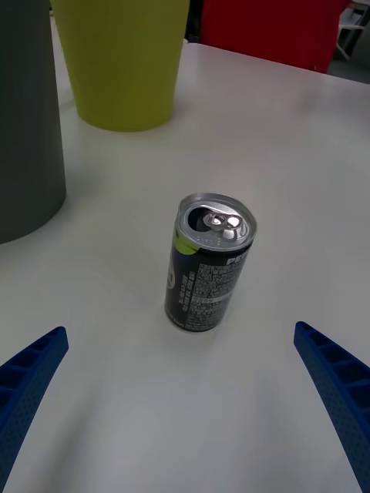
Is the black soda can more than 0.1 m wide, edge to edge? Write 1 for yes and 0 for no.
0
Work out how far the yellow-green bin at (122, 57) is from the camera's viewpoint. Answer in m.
around 0.382 m
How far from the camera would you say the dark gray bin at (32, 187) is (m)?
around 0.277 m
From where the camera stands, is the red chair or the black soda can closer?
the black soda can
